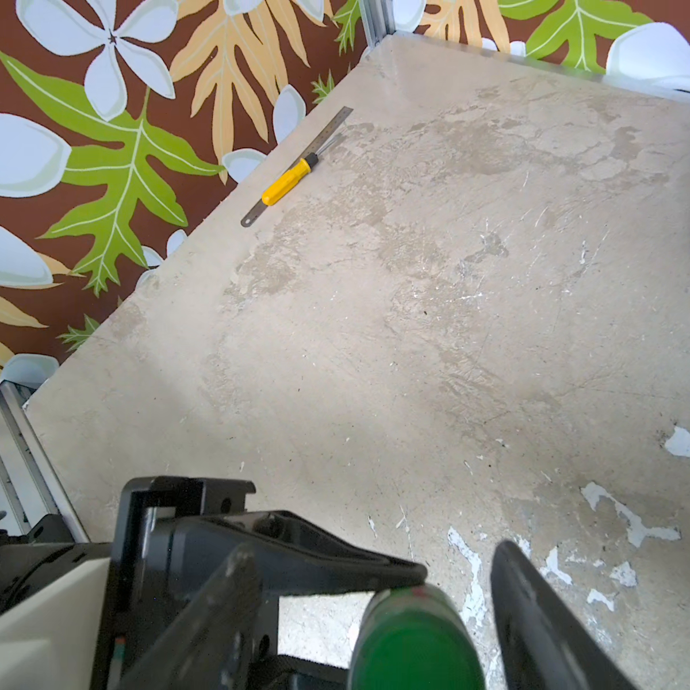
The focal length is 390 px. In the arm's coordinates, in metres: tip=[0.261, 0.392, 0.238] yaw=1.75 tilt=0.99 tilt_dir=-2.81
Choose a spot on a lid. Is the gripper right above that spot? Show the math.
Lid: at (419, 639)
Where the gripper would land: (400, 568)
Error right in the picture ≈ 0.010 m
Error up in the picture ≈ -0.014 m
Picture right, in the arm's axes = (cos(yaw), sin(yaw)) = (cos(1.75), sin(1.75)) = (-0.178, 0.984)
Picture up, in the arm's axes = (-sin(yaw), cos(yaw)) = (-0.984, -0.178)
Move = error right × picture right + error up × picture up = 0.010 × (-0.178, 0.984) + (-0.014) × (-0.984, -0.178) = (0.012, 0.012) m
Target = tip + move = (0.261, 0.392) + (0.012, 0.012) = (0.273, 0.404) m
Length of the move = √(0.012² + 0.012²) = 0.017 m
Lined up (within 0.02 m)? 0.017 < 0.02, so yes
